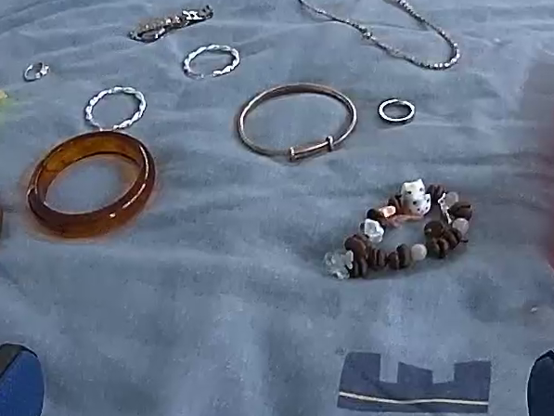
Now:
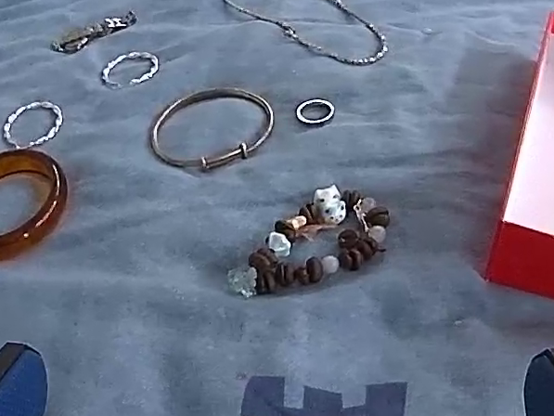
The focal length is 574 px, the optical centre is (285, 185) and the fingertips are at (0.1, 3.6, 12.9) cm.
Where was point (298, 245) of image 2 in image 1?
[389, 232]
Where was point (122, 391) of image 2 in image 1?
[222, 365]
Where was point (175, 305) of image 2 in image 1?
[274, 285]
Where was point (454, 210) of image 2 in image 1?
[530, 207]
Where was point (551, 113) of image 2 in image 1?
out of view
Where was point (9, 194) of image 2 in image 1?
[94, 174]
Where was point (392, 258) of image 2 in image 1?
[474, 248]
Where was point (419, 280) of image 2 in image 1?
[500, 270]
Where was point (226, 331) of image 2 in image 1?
[324, 309]
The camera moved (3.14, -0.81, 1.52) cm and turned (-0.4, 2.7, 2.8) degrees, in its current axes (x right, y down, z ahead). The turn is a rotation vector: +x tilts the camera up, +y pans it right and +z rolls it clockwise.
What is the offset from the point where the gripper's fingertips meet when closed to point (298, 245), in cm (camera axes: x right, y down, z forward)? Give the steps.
In image 1: (389, 232)
Lens distortion: small
With the camera's turn undone = (389, 232) rotated by (0.4, -2.7, -2.8) degrees = (363, 223)
Shift in x = 363 - 298 = 65 px
Pixels from centre = 363 - 285 = 78 px
Depth = (focal length * move right - pixels from centre * move ahead) / shift = (574 * 3.14 - 78 * 1.52) / 65 = (1802.36 - 118.56) / 65 = 1683.8 / 65 = 25.9 cm
Right of the camera = (x - centre x) * depth / focal length = (298 - 285) * 25.9 / 574 = 0.6 cm
Down from the camera = (y - centre y) * depth / focal length = (245 - 185) * 25.9 / 574 = 2.7 cm
Offset = (right, down, depth) - fingertips = (0.6, 2.7, 25.9) - (0.1, 3.6, 12.9) = (0.5, -0.9, 13.0) cm
Would closing now pinch that exact spot? no
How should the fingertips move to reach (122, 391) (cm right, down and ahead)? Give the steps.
In image 1: (222, 365)
Lens distortion: too large to triangulate
Depth: about 20.8 cm
Right of the camera: about -6.4 cm
Down from the camera: about 8.1 cm
Offset = (right, down, depth) - fingertips = (-6.4, 8.1, 20.8) - (0.1, 3.6, 12.9) = (-6.5, 4.5, 7.9) cm
Would closing now pinch that exact spot? no
